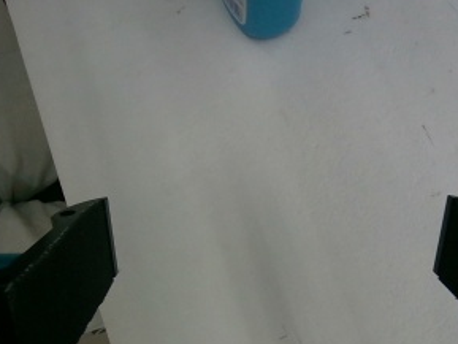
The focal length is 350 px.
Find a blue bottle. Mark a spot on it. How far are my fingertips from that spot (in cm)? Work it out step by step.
Where the fingertips would meet: at (264, 208), depth: about 11.2 cm
Blue bottle: at (263, 16), depth: about 22.2 cm
Ahead = object depth - fingertip depth = 22.2 - 11.2 = 11.0 cm
Right of the fingertips: about 0.8 cm
Down from the fingertips: about -11.7 cm
Total distance = sqrt(ahead^2 + right^2 + down^2) = sqrt(11.0^2 + 0.8^2 + (-11.7)^2) = 16.1 cm
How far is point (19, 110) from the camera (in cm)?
38.8
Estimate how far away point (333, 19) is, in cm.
24.6
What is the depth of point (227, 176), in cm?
22.7
